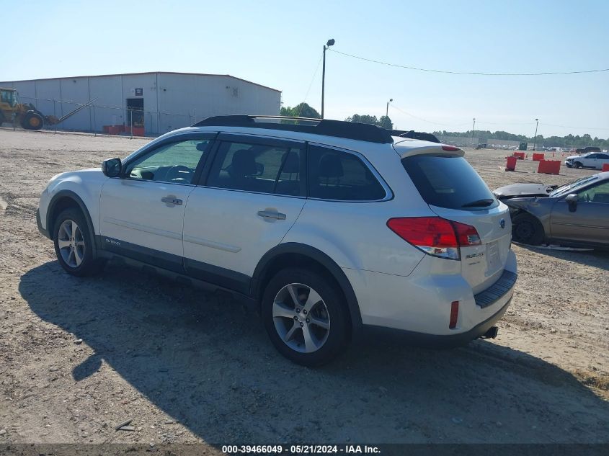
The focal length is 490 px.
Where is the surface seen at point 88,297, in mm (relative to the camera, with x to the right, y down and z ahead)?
(-2183, 706, 4969)

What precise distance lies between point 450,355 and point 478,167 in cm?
2929

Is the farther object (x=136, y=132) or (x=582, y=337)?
(x=136, y=132)

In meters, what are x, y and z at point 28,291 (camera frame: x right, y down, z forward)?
(-2.82, 0.65, 5.03)

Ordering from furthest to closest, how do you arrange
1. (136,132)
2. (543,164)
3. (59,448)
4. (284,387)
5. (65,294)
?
(136,132) > (543,164) > (65,294) > (284,387) > (59,448)

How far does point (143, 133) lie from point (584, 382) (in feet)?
159

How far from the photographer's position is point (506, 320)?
16.4 feet

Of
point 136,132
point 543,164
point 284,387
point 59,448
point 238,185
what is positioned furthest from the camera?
point 136,132

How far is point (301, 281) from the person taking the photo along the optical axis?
3693mm

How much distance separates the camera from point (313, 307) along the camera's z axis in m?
3.71

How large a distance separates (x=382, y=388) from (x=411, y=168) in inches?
63.6

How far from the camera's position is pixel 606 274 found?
692 cm

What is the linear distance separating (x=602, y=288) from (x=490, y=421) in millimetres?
3989

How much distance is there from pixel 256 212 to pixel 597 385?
2965mm

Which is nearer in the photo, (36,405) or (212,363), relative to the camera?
(36,405)

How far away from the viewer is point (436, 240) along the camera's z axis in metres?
3.22

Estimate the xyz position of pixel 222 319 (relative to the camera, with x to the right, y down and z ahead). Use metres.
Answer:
(-0.78, 0.87, 4.66)

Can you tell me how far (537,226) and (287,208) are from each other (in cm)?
603

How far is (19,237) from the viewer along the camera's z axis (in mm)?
7020

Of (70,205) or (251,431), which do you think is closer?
(251,431)

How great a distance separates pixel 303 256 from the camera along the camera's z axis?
375cm

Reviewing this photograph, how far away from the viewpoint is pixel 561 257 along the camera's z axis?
7859 millimetres

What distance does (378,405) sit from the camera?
3.38 metres
